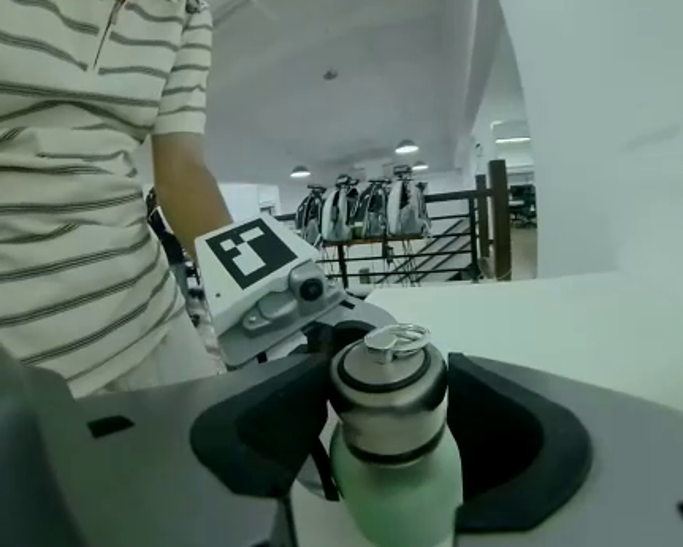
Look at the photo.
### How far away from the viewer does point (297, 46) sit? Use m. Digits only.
2.35

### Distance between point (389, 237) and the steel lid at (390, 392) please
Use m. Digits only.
1.65

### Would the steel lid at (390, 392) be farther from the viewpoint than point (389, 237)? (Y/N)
N.

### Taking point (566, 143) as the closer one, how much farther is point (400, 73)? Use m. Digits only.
2.36

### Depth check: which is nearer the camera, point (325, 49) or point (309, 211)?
point (309, 211)

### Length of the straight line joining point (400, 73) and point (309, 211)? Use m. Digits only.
2.95

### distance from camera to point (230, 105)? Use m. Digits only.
3.33

